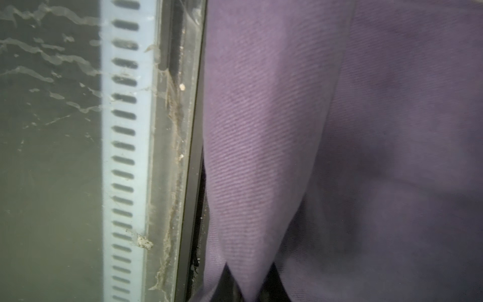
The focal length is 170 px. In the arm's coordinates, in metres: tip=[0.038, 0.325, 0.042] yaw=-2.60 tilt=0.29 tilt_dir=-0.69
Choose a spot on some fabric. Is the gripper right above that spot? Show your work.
Fabric: pixel (378, 165)
Spot straight below the gripper: (249, 213)
Gap right in the picture ≈ 0.080 m
Gap up in the picture ≈ 0.040 m
Picture right, in the arm's axes = (cos(yaw), sin(yaw)) = (cos(-2.60), sin(-2.60)) = (-0.857, -0.516)
Picture up, in the arm's axes = (-sin(yaw), cos(yaw)) = (0.516, -0.857)
Move = gap right × picture right + gap up × picture up = 0.080 × (-0.857, -0.516) + 0.040 × (0.516, -0.857) = (-0.048, -0.076) m
Goal = tip + move = (0.038, 0.325) + (-0.048, -0.076) = (-0.010, 0.249) m
Length of the move = √((-0.048)² + (-0.076)²) = 0.090 m
Lined up (within 0.02 m)? 0.090 ≥ 0.02, so no
